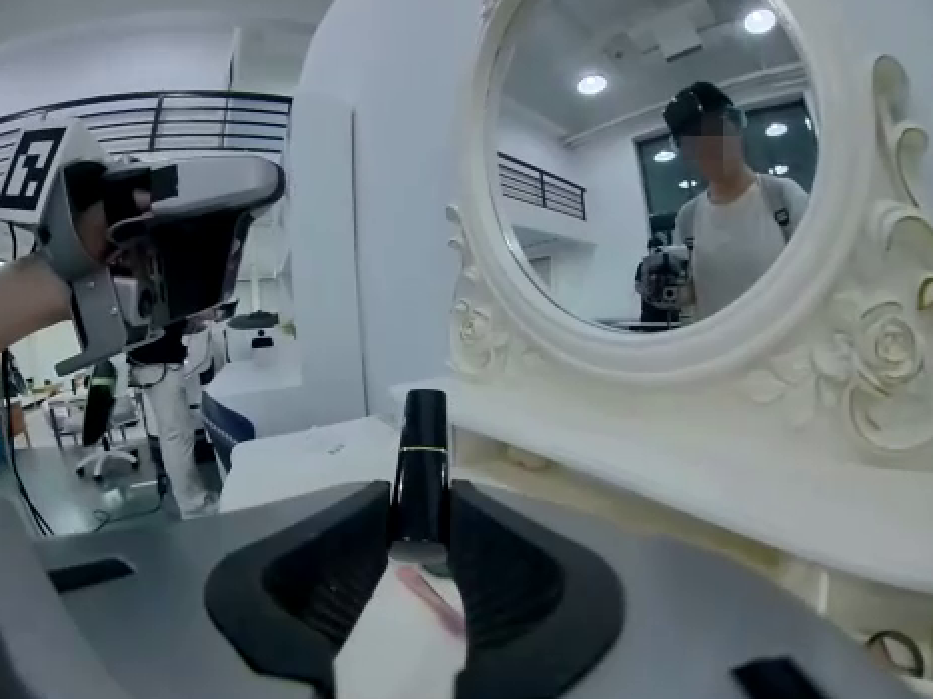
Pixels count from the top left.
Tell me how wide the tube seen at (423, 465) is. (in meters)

around 0.02 meters

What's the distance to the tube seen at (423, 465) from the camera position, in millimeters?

around 106 millimeters

